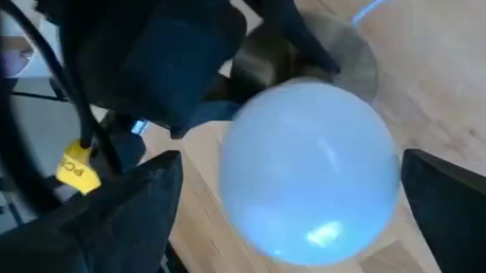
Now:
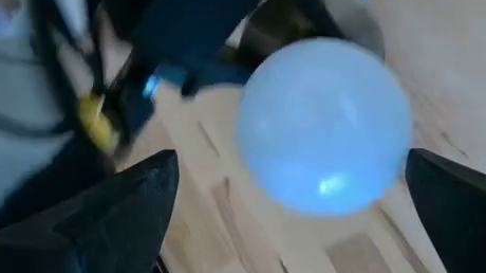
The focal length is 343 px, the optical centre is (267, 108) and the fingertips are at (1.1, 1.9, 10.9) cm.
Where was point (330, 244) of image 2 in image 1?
[364, 257]
